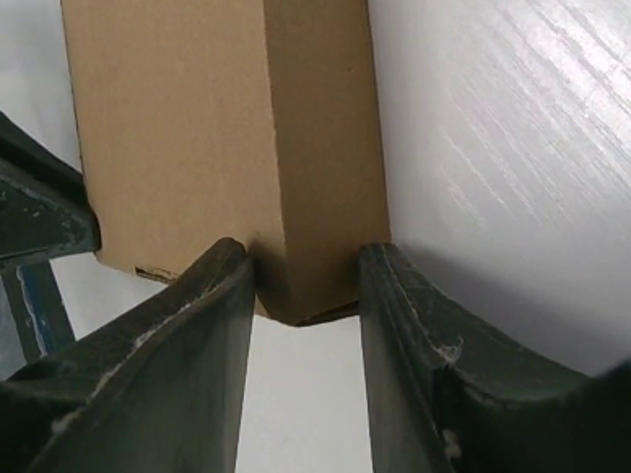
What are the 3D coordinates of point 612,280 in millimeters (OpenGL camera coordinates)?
(53, -8, -114)

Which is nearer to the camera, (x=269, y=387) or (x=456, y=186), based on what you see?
(x=456, y=186)

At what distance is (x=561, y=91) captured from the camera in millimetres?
114

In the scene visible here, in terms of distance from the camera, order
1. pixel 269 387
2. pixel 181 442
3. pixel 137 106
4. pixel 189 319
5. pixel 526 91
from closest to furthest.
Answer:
pixel 181 442, pixel 189 319, pixel 526 91, pixel 137 106, pixel 269 387

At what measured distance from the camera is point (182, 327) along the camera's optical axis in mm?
90

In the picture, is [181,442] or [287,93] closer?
[181,442]

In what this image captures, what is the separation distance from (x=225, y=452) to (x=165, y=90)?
0.105 metres

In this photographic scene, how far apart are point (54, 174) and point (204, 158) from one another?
0.116 metres

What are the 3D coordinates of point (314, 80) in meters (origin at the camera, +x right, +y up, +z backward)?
(0.000, 0.034, -0.136)

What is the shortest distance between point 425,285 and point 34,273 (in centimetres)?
41.0

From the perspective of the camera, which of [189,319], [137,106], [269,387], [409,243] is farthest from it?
[269,387]

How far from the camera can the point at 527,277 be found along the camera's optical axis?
12.8 cm

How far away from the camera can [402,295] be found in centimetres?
10.6

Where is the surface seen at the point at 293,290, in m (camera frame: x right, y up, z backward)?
(-0.005, -0.011, -0.141)

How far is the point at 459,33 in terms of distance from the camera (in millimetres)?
129

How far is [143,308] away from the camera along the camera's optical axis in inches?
3.91

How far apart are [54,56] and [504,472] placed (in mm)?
352

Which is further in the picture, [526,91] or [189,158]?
[189,158]

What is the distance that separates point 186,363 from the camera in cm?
8.0

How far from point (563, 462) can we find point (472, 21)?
0.102m

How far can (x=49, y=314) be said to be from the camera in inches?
17.40

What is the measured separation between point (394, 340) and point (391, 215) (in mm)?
66

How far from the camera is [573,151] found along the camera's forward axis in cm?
11.5
